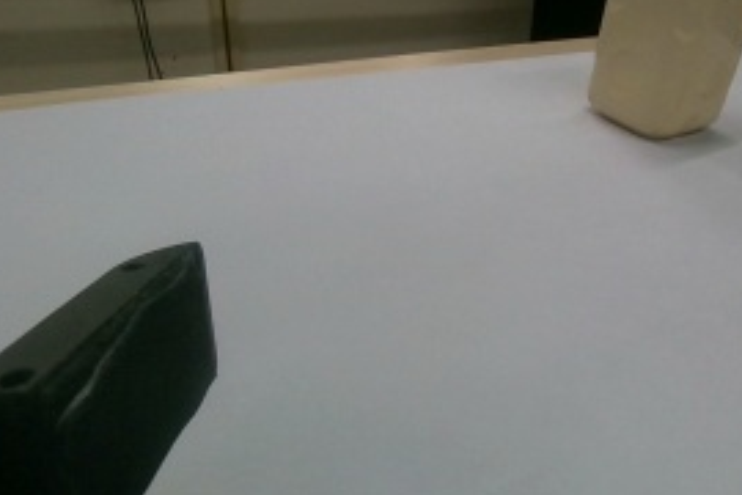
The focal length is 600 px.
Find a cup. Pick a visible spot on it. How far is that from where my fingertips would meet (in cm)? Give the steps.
Where the fingertips would meet: pixel (483, 265), depth ≈ 11.4 cm
Cup: pixel (674, 48), depth ≈ 39.1 cm
Forward = object depth - fingertip depth = 39.1 - 11.4 = 27.7 cm
Right of the fingertips ≈ 14.9 cm
Down from the fingertips ≈ -12.5 cm
Distance = √(forward² + right² + down²) = √(27.7² + 14.9² + (-12.5)²) = 33.8 cm
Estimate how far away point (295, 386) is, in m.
0.216
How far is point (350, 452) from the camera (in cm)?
19.5
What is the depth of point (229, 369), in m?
0.220
